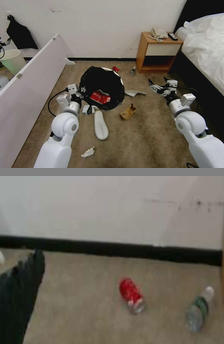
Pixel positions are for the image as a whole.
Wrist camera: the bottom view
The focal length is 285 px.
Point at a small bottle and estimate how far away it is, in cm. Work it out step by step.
Position in the image: (198, 312)
Opposite edges: (190, 330), (209, 285)
Size in the image = sqrt((209 - 190)**2 + (330 - 285)**2) = 49 px
Actual size ~ 16.9 cm
Distance = focal length * actual size / size in the image = 285 * 16.9 / 49 = 98.3 cm
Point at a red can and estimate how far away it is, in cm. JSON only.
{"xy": [131, 294], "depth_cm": 99.6}
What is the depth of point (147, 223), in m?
1.20
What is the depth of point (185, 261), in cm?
121.0
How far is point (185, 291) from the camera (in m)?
1.07
